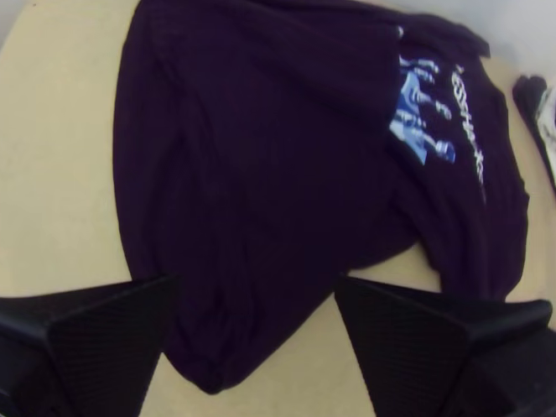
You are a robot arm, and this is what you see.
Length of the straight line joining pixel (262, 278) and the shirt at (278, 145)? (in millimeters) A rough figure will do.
The direct distance between pixel (262, 278) and the shirt at (278, 145) works out to 122 millimeters.
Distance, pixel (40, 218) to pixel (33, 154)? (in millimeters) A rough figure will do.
The distance from pixel (40, 218) to pixel (33, 154) is 71 millimeters.
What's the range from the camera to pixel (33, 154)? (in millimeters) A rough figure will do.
The photo places pixel (33, 154) at a depth of 212 millimeters.
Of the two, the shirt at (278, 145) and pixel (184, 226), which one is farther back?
Measured from the camera, the farther of the shirt at (278, 145) and pixel (184, 226) is the shirt at (278, 145).
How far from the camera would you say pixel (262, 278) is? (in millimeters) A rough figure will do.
The z-distance from the camera to pixel (262, 278) is 234 millimeters.
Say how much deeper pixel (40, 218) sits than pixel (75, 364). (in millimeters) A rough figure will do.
Pixel (40, 218) is farther from the camera than pixel (75, 364) by 160 millimeters.
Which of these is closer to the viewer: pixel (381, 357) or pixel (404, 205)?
Of pixel (381, 357) and pixel (404, 205), the one in front from the camera's view is pixel (381, 357).
